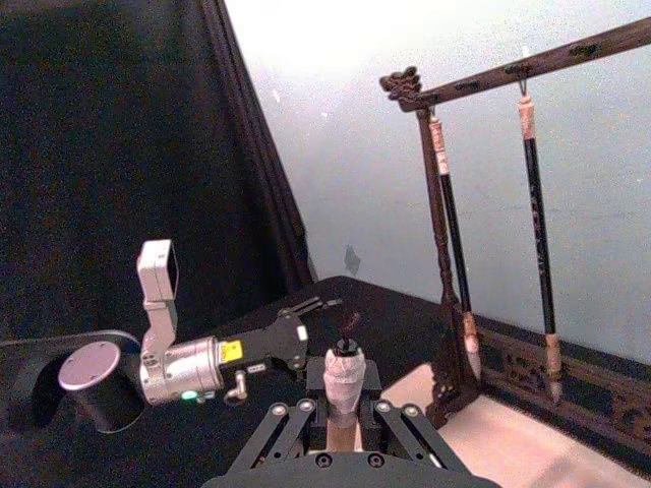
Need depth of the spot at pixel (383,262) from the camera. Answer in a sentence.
In this image, the depth of the spot at pixel (383,262) is roughly 32.3 inches.
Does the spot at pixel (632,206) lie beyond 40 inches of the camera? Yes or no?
no
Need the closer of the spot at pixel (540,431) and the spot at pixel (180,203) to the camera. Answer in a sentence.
When the spot at pixel (540,431) and the spot at pixel (180,203) are compared by distance to the camera, the closer is the spot at pixel (540,431).
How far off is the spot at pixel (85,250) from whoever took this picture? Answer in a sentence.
The z-distance from the camera to the spot at pixel (85,250) is 33.6 inches.
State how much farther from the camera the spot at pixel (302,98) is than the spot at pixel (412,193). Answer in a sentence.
Relative to the camera, the spot at pixel (302,98) is deeper than the spot at pixel (412,193) by 6.8 inches.
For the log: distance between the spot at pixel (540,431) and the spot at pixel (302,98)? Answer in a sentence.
The direct distance between the spot at pixel (540,431) and the spot at pixel (302,98) works out to 28.4 inches.
